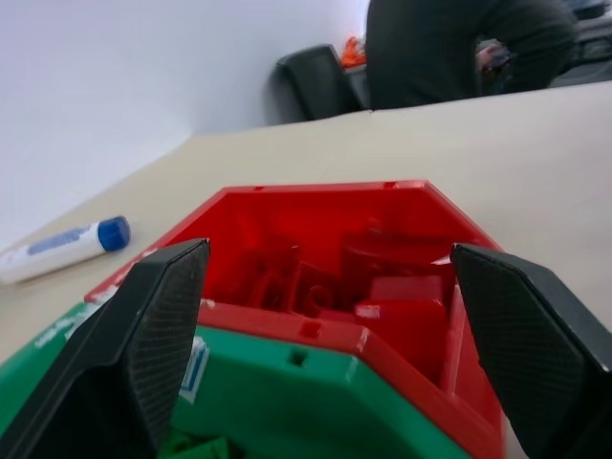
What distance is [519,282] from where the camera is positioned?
7.2cm

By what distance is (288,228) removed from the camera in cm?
26.1

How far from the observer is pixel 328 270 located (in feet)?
0.833

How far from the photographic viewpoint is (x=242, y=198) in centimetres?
26.0

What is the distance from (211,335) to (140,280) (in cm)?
8.0

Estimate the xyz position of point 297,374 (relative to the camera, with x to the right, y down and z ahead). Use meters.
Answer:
(-0.002, 0.047, 0.122)

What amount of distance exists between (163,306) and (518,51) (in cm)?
98.4

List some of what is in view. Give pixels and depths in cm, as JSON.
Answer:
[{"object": "red bin", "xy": [325, 196], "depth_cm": 23.9}]

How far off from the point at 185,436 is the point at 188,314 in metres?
0.122

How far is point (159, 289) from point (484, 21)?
3.230 ft

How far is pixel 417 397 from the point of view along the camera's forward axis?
12.3 centimetres

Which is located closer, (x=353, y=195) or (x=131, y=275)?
(x=131, y=275)

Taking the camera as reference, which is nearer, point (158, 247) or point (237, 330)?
point (237, 330)

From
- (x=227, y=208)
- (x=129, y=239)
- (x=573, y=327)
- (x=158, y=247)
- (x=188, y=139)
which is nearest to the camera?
(x=573, y=327)

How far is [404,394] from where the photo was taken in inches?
4.77

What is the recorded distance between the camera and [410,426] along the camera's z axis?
118 millimetres

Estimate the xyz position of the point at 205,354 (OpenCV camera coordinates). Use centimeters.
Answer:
(-3.7, 4.6, 13.8)

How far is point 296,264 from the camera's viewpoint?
24.1 centimetres
